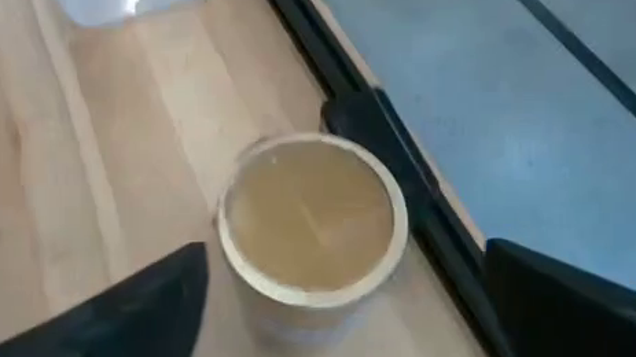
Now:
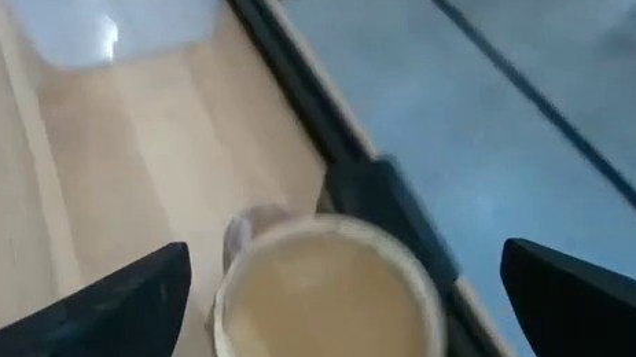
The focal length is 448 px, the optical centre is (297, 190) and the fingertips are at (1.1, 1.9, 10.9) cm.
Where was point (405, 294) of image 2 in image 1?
[375, 181]
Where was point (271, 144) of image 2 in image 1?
[279, 83]
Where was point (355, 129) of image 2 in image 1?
[356, 65]
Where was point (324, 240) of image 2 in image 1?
[312, 146]
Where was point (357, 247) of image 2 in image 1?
[339, 150]
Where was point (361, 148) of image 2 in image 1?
[361, 79]
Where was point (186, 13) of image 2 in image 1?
out of view
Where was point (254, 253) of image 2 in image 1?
[253, 156]
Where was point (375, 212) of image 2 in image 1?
[364, 134]
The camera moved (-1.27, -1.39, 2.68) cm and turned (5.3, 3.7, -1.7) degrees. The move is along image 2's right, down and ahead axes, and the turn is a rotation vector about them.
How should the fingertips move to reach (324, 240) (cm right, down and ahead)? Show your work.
Same point in image 1: (312, 146)
Lens distortion: small
Corrected for the turn = (312, 146) rotated by (-5.3, -3.7, 1.7) degrees = (284, 188)
Shift in y = 188 - 240 = -52 px
Pixels from centre = 188 - 190 = -2 px
Depth = (focal length · move down - pixels from centre · move ahead) / shift = (448 · (-1.39) - (-2) · 2.68) / (-52) = (-622.72 - (-5.36)) / (-52) = -617.36 / (-52) = 11.9 cm
Right of the camera = (x - centre x) · depth / focal length = (324 - 297) · 11.9 / 448 = 0.7 cm
Down from the camera = (y - centre y) · depth / focal length = (240 - 190) · 11.9 / 448 = 1.3 cm
Offset = (right, down, depth) - fingertips = (0.7, 1.3, 11.9) - (1.1, 1.9, 10.9) = (-0.4, -0.6, 1.0) cm
Between the fingers? maybe
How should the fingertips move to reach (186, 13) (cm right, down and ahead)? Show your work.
Same point in image 1: out of view, so can't triangulate
Estimated depth ≈ 29.5 cm
Right of the camera ≈ -7.4 cm
Down from the camera ≈ -11.8 cm
Offset = (right, down, depth) - fingertips = (-7.4, -11.8, 29.5) - (1.1, 1.9, 10.9) = (-8.5, -13.7, 18.6) cm
Between the fingers? no
